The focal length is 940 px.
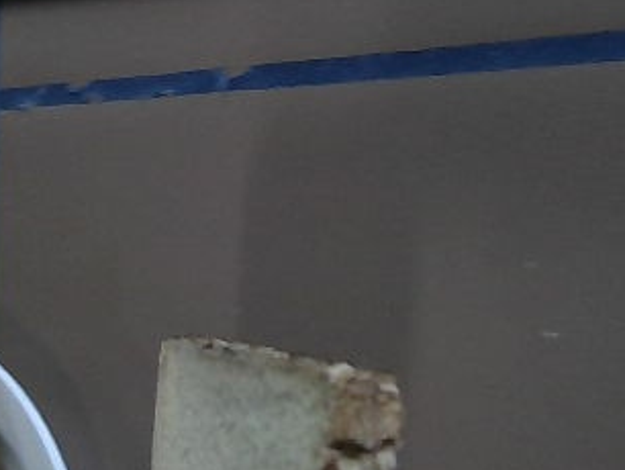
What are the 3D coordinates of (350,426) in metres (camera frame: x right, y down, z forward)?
(0.007, 0.034, 0.168)

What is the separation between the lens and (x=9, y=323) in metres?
0.401

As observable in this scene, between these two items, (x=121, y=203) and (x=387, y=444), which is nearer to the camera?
(x=387, y=444)

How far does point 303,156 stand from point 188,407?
17.7cm

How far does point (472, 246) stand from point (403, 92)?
6.1cm

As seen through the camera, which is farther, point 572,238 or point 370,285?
point 370,285

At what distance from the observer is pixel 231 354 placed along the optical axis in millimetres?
189

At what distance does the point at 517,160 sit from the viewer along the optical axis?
0.329 m

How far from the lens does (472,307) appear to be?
1.089 feet

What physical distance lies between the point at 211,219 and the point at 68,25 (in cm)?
11.2

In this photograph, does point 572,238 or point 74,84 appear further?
point 74,84

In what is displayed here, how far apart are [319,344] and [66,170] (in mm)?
138

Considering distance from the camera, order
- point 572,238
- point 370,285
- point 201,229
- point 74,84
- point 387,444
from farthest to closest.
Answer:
point 74,84 > point 201,229 > point 370,285 > point 572,238 > point 387,444

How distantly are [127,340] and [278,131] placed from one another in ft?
0.342

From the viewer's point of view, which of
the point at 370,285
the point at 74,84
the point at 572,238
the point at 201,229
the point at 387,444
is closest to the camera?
the point at 387,444

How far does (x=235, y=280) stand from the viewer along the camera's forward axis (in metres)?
0.366

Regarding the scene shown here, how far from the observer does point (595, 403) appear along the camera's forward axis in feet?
1.033

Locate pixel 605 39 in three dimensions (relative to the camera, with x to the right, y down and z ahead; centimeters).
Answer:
(9.5, -6.4, 31.8)

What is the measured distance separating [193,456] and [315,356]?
155 millimetres

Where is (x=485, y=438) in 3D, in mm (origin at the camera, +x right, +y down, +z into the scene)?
(57, 68, 325)

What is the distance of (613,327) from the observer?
314 mm

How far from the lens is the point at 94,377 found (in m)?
0.382

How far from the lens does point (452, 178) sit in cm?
33.8
